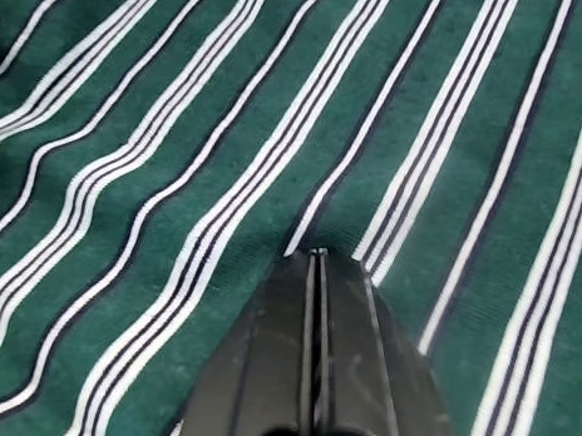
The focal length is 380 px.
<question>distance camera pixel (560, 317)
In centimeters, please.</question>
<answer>Around 8.3 cm.</answer>
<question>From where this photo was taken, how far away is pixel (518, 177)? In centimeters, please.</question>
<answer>Around 10.1 cm.</answer>
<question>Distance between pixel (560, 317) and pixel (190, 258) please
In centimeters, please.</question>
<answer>Around 8.9 cm.</answer>
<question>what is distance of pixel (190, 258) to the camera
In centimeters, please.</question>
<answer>Around 10.0 cm.</answer>
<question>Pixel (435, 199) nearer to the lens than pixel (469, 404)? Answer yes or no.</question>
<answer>No.</answer>
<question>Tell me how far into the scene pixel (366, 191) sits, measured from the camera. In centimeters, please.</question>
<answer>Around 10.8 cm.</answer>
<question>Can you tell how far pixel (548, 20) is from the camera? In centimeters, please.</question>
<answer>Around 12.1 cm.</answer>
